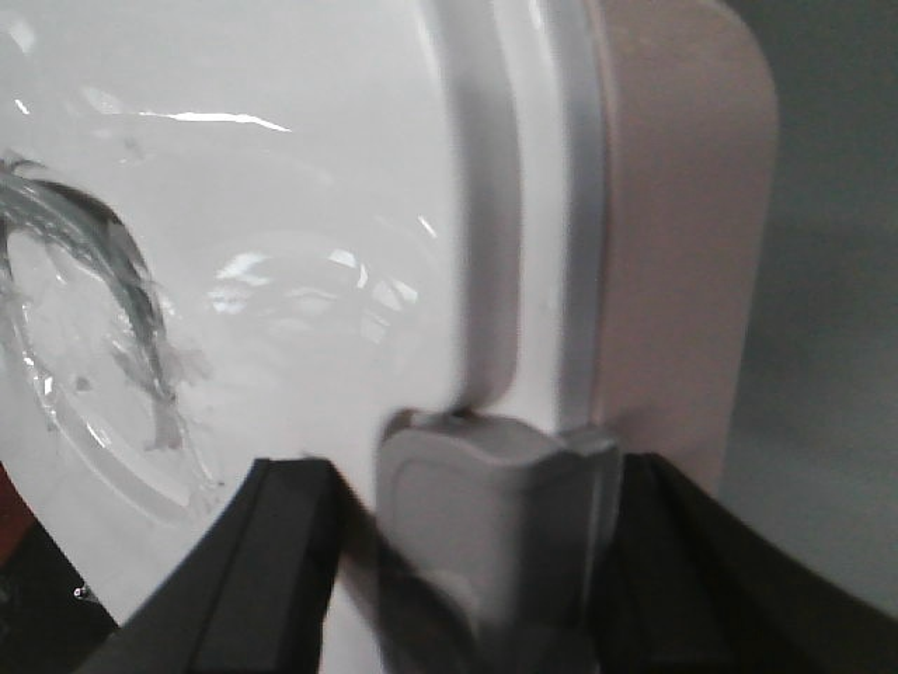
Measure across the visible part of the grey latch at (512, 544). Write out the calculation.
True size ≈ 3.1 cm
Edge pixels: (383, 544), (605, 544)
Size in the image = 605 - 383 = 222 px
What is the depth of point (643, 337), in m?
0.09
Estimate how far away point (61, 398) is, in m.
0.20
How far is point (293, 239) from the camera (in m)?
0.10
